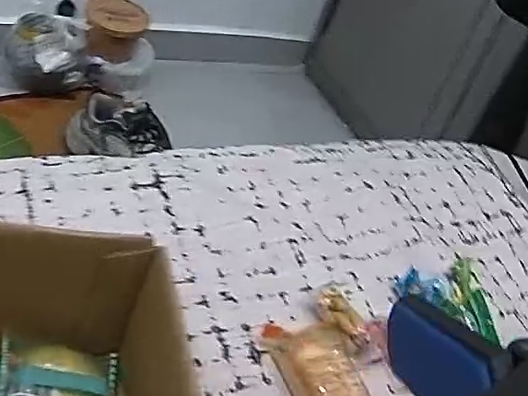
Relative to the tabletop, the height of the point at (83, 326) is 30 mm.
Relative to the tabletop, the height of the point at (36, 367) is 25 mm.
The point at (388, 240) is 0 mm above the tabletop.
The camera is 344 mm above the tabletop.
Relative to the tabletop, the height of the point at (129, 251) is 84 mm.
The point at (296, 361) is 16 mm above the tabletop.
